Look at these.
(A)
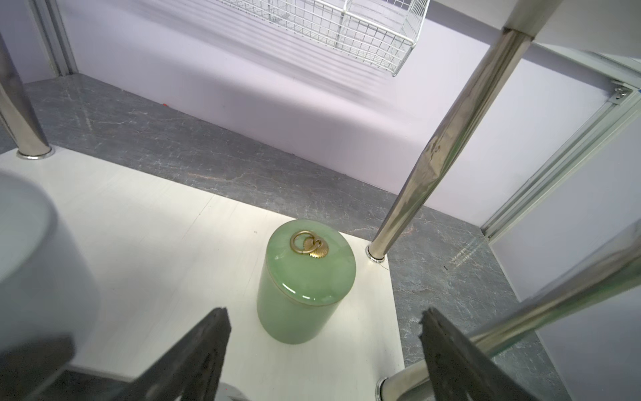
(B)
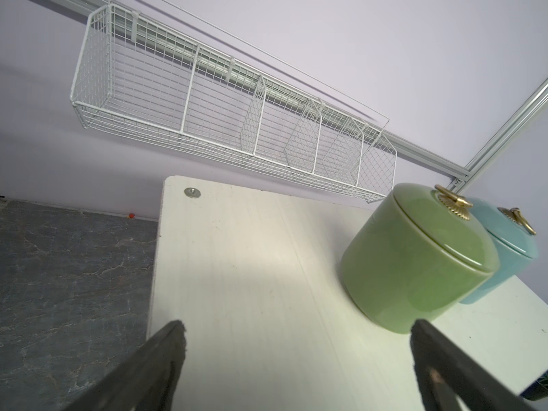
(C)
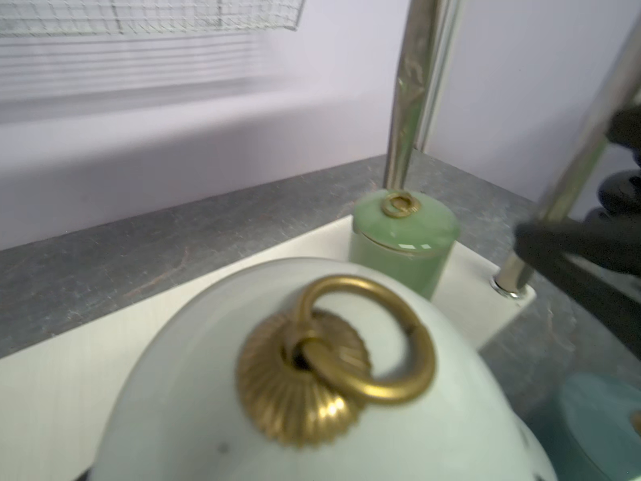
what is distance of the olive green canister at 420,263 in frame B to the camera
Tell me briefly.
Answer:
Roughly 131 mm.
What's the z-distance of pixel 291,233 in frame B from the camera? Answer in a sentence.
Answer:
That's 199 mm.
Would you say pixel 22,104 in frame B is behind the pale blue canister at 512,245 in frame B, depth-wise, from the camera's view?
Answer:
Yes
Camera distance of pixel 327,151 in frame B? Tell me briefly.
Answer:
Somewhere near 584 mm.
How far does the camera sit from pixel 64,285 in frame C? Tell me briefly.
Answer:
Somewhere near 339 mm.
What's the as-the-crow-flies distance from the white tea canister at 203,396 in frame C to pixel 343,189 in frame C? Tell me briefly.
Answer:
~528 mm
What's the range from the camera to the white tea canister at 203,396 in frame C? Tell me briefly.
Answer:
Close to 57 mm.
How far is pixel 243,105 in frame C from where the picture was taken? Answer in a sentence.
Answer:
I'd estimate 508 mm.
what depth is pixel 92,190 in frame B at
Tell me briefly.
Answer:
545 mm from the camera.
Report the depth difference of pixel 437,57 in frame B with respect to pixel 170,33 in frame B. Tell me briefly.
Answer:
Looks like 111 mm.
